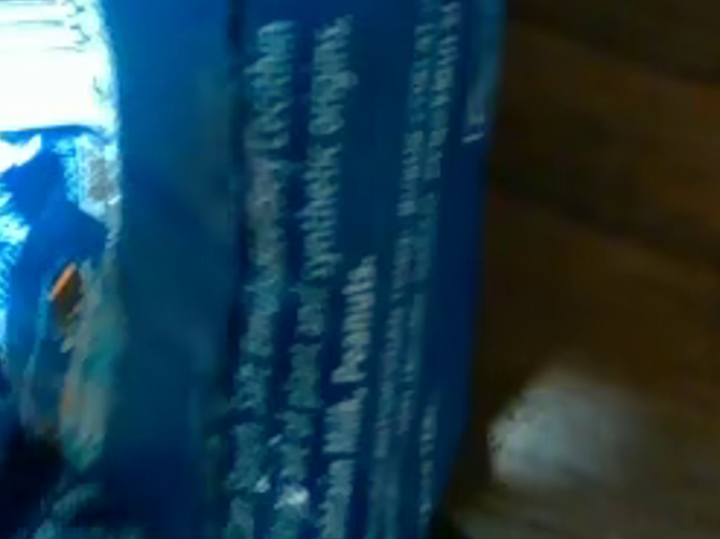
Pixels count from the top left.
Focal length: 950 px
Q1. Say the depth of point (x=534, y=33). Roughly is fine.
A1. 8 centimeters

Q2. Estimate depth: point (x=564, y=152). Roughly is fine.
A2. 8 centimeters

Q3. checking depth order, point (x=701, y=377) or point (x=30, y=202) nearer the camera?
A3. Point (x=30, y=202)

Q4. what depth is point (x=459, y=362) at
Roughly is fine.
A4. 8 centimeters

